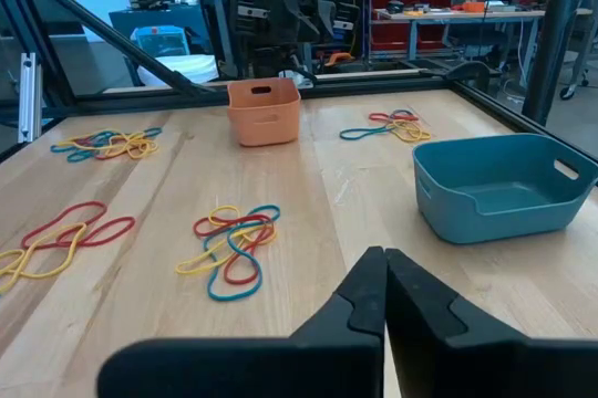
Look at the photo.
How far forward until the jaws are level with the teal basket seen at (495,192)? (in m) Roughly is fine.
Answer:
Looks like 0.27 metres.
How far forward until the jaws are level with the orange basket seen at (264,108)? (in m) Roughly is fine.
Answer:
Looks like 0.39 metres.
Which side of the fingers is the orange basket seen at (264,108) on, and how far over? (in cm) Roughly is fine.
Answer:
My estimate is 13 centimetres left.
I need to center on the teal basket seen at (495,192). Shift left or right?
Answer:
Looks like right.
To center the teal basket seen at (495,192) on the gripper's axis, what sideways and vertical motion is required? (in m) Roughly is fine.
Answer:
Move 0.14 metres right and 0.07 metres down.
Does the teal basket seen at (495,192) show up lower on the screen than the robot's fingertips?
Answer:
No.
